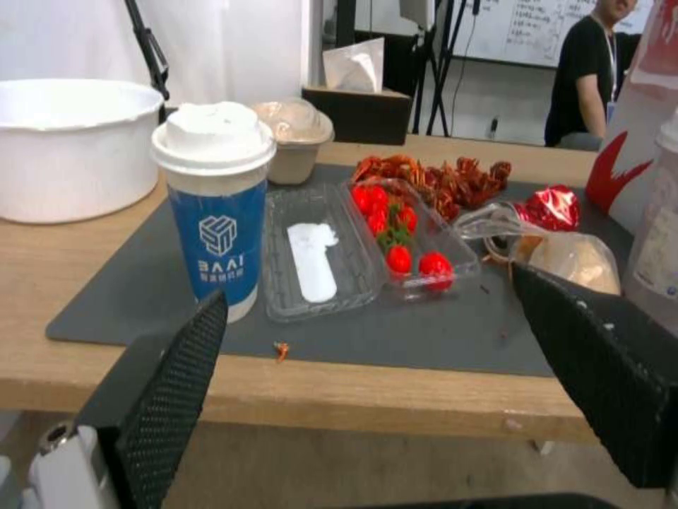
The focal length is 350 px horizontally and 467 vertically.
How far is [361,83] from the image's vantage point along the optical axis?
73.6 centimetres

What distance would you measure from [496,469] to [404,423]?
1080 mm

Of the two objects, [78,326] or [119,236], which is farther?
[119,236]

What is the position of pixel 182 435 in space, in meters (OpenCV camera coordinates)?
(-0.041, 0.035, 0.090)

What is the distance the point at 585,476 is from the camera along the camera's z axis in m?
1.128

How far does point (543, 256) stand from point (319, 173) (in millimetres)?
363

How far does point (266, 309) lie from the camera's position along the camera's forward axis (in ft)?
1.027

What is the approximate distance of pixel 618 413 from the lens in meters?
0.076

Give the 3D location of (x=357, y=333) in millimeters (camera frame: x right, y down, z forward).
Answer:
(17, 50, 303)

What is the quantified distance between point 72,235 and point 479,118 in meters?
2.992

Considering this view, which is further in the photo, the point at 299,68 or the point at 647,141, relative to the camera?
the point at 299,68

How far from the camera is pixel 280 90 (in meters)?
0.776

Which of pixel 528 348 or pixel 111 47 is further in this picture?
pixel 111 47

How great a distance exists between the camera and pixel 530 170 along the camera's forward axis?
702 millimetres

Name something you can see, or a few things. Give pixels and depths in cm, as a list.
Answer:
- paper cup (215, 205): 24.5 cm

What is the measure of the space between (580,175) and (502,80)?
2.373 metres

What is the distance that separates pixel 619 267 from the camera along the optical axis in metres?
0.423

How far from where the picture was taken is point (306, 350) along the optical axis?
11.18 inches
